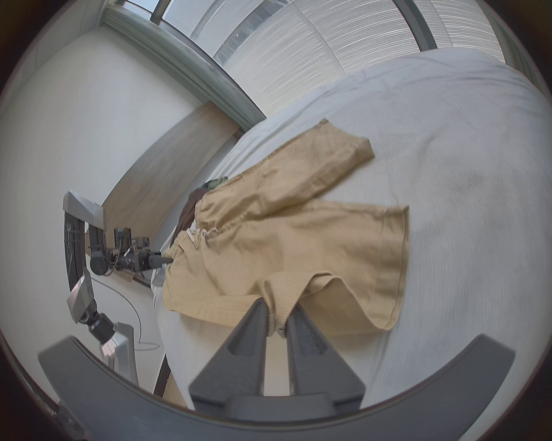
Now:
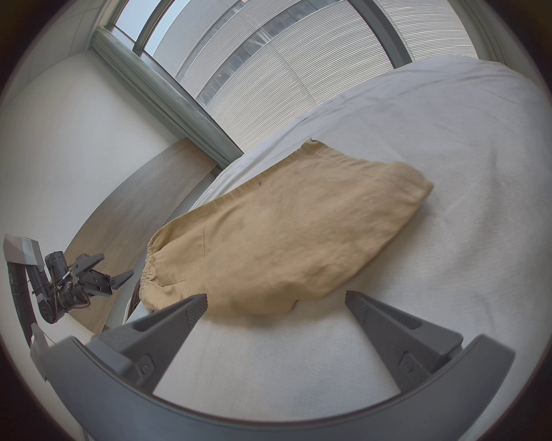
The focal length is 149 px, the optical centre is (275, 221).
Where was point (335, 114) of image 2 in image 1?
[352, 94]
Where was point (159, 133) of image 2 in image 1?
[183, 97]
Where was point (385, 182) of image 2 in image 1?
[358, 148]
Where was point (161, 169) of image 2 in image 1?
[188, 131]
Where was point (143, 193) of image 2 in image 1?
[172, 154]
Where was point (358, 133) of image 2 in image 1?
[362, 115]
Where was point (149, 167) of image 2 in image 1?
[177, 130]
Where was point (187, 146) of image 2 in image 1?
[211, 109]
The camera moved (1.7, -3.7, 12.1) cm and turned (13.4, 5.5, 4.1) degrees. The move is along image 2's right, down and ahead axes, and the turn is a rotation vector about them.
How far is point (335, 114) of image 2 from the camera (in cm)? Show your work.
In image 1: (352, 94)
Lens distortion: too large to triangulate
Estimated depth ≈ 33.4 cm
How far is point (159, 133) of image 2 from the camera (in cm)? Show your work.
In image 1: (183, 97)
Lens distortion: too large to triangulate
Estimated depth ≈ 95.6 cm
